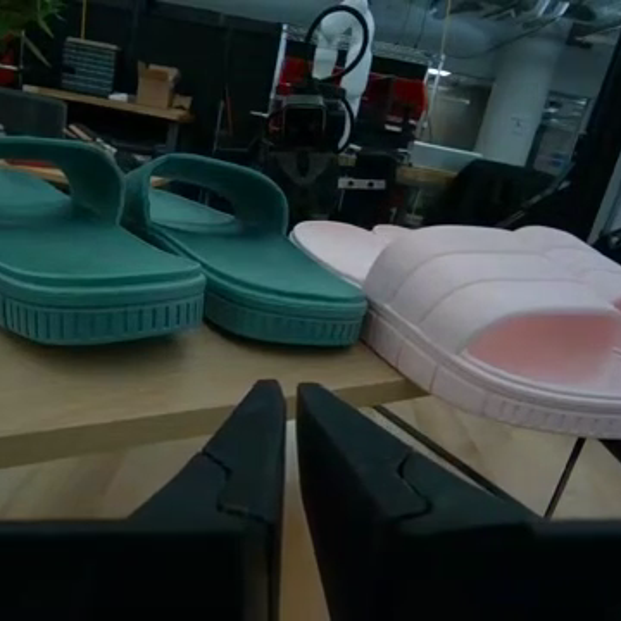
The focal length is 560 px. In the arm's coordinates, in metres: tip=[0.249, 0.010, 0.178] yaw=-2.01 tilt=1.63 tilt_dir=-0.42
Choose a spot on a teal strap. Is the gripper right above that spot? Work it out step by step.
Teal strap: at (90, 171)
Going straight down, the gripper lands: below the image
Offset right in the image ≈ -0.102 m
Offset up in the image ≈ 0.224 m
Image right, in the arm's axes = (cos(yaw), sin(yaw)) = (cos(-2.01), sin(-2.01)) = (-0.425, -0.905)
Image up, in the arm's axes = (-sin(yaw), cos(yaw)) = (0.905, -0.425)
Move = offset right × image right + offset up × image up = -0.102 × (-0.425, -0.905) + 0.224 × (0.905, -0.425) = (0.246, -0.003) m
Goal = tip + move = (0.249, 0.010) + (0.246, -0.003) = (0.495, 0.007) m
Length of the move = √(0.246² + (-0.003)²) = 0.246 m
Lined up (within 0.02 m)? 0.246 ≥ 0.02, so no
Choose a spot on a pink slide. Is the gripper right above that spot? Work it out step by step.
Pink slide: at (489, 325)
Going straight down, the gripper lands: below the image
Offset right in the image ≈ 0.088 m
Offset up in the image ≈ 0.109 m
Image right, in the arm's axes = (cos(yaw), sin(yaw)) = (cos(-2.01), sin(-2.01)) = (-0.425, -0.905)
Image up, in the arm's axes = (-sin(yaw), cos(yaw)) = (0.905, -0.425)
Move = offset right × image right + offset up × image up = 0.088 × (-0.425, -0.905) + 0.109 × (0.905, -0.425) = (0.061, -0.126) m
Goal = tip + move = (0.249, 0.010) + (0.061, -0.126) = (0.310, -0.116) m
Length of the move = √(0.061² + (-0.126)²) = 0.140 m
Lined up (within 0.02 m)? 0.140 ≥ 0.02, so no
